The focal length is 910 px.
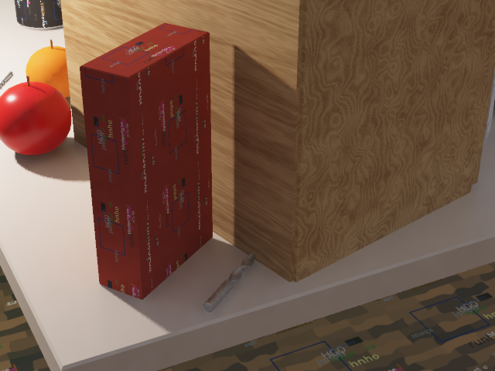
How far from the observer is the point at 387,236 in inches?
29.34

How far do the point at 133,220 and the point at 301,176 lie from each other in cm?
12.2

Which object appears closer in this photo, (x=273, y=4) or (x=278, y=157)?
(x=273, y=4)

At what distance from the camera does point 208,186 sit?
71.2 cm

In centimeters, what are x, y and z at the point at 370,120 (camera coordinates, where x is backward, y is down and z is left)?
(-67.1, -4.8, -9.0)

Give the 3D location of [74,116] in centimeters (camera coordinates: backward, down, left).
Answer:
(-87.6, -6.7, 16.7)

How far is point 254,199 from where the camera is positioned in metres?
0.688

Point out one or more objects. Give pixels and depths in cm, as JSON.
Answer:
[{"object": "box", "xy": [149, 155], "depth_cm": 62.6}]

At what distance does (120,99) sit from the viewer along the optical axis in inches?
23.28

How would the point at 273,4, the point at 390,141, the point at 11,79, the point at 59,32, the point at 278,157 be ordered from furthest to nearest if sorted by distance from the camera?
the point at 59,32, the point at 11,79, the point at 390,141, the point at 278,157, the point at 273,4

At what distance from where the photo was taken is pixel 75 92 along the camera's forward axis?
33.81 inches

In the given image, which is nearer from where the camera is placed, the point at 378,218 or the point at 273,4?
the point at 273,4

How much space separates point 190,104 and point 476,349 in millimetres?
1553

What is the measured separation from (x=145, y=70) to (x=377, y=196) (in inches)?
8.85

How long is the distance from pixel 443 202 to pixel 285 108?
0.225m

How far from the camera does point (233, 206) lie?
71.4 centimetres

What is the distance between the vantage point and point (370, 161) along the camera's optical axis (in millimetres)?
692

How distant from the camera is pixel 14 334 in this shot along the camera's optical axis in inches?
81.91
